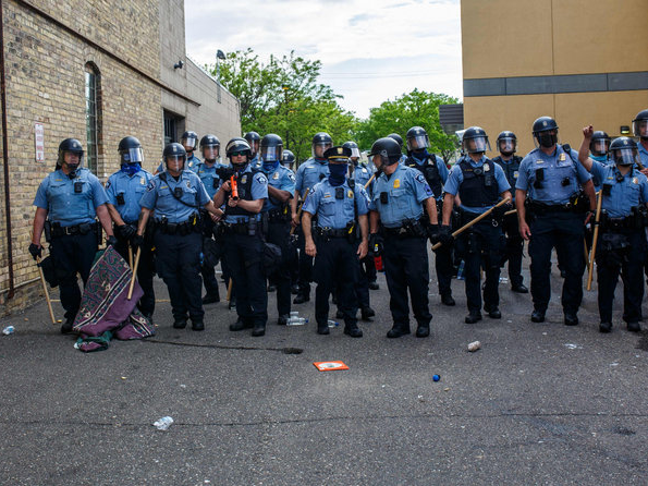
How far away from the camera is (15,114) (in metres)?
8.76

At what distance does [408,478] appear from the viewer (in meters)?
3.69

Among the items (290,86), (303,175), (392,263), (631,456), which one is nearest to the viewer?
(631,456)

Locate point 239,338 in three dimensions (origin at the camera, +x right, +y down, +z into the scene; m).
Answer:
(-0.90, 1.01, 7.11)

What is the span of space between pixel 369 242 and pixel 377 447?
11.3 ft

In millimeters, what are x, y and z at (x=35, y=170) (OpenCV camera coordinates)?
(-3996, -1003, 9333)

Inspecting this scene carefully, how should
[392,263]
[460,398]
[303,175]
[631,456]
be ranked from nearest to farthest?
[631,456] < [460,398] < [392,263] < [303,175]

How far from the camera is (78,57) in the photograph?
35.8 ft

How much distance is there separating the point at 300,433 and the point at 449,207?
3.95 meters

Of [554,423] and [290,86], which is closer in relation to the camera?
[554,423]

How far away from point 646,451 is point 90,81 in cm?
1059

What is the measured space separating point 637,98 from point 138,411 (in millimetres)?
22489

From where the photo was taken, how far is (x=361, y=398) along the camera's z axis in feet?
16.6

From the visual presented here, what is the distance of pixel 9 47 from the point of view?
856cm

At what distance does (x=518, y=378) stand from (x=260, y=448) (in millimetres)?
2359

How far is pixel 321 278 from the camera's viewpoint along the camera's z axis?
7.23 meters

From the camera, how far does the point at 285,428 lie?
448 centimetres

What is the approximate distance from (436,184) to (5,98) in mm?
5711

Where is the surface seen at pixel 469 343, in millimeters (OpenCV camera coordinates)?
(1425, 983, 6583)

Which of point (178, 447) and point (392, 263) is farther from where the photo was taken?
point (392, 263)

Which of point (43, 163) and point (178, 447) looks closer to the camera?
point (178, 447)

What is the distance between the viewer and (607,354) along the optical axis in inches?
239

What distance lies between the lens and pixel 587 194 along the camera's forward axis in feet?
23.9
